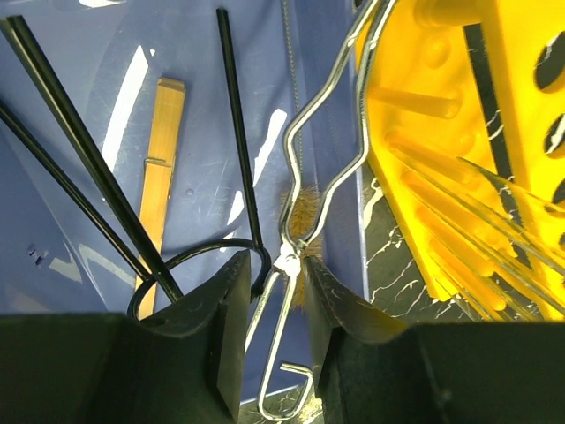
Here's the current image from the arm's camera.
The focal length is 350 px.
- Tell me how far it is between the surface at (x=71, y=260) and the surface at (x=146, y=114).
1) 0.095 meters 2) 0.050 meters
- 1
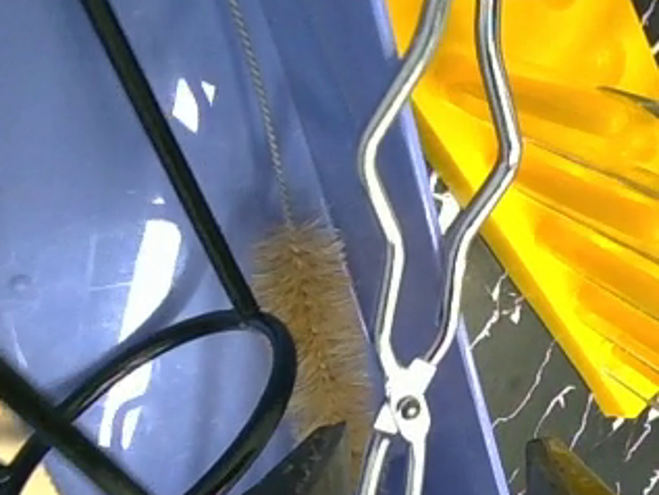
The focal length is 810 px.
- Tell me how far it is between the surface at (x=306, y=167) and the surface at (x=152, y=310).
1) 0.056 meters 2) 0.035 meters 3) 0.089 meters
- 1
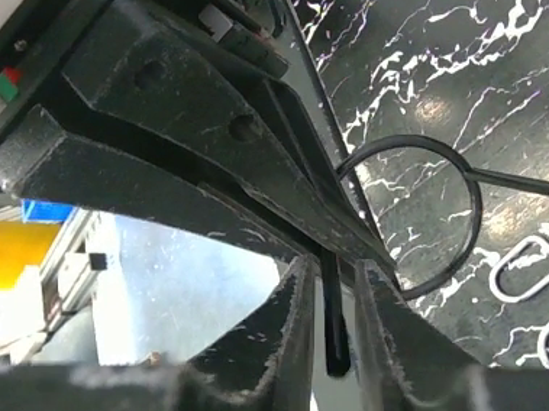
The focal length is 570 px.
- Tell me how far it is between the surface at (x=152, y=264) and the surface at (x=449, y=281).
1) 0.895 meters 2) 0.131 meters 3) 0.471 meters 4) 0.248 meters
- 3
